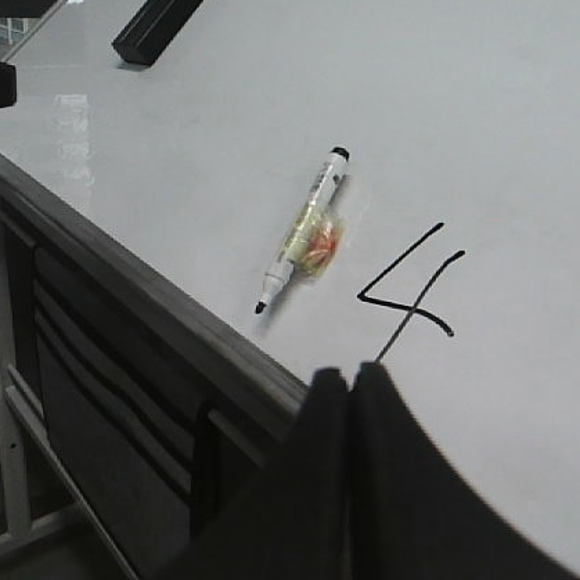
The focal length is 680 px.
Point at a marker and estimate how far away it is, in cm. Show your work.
Pixel: (330, 177)
Opposite edges: (258, 313), (344, 150)
Size in pixels = sqrt((344 - 258)^2 + (313 - 150)^2) = 184 px
Physical size ≈ 12.7 cm
Distance from the camera = focal length * physical size / size in pixels = 680 * 12.7 / 184 = 46.9 cm
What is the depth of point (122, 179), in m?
0.615
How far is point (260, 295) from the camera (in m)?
0.433
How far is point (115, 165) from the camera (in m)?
0.631
